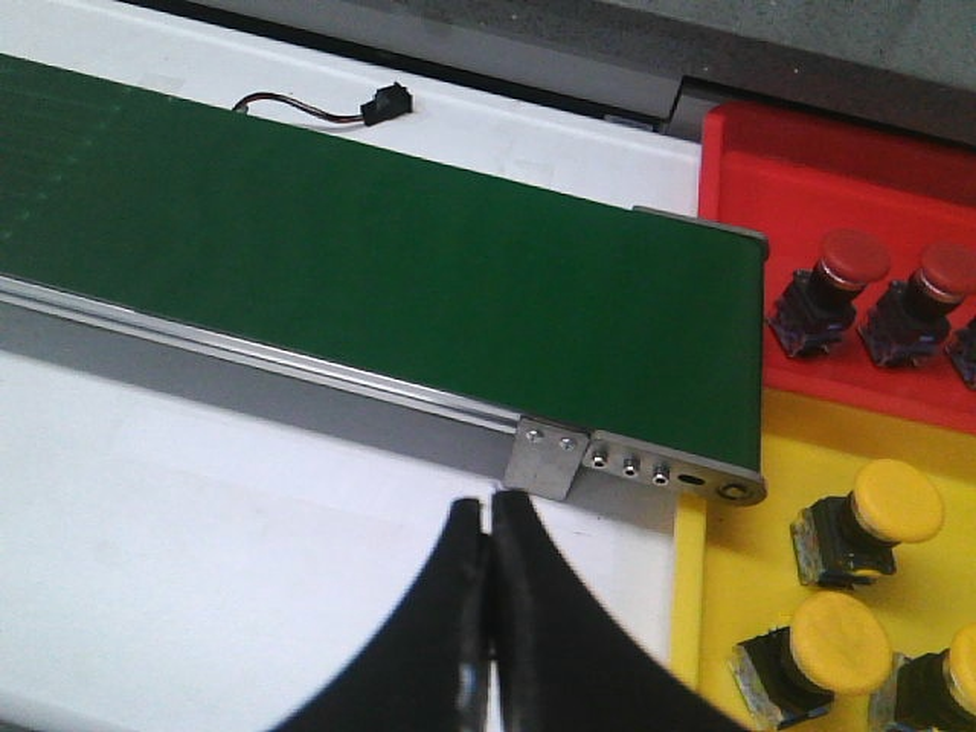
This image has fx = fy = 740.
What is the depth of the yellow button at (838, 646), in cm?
30.1
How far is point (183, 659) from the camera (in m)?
0.334
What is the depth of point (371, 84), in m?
0.581
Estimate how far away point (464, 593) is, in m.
0.085
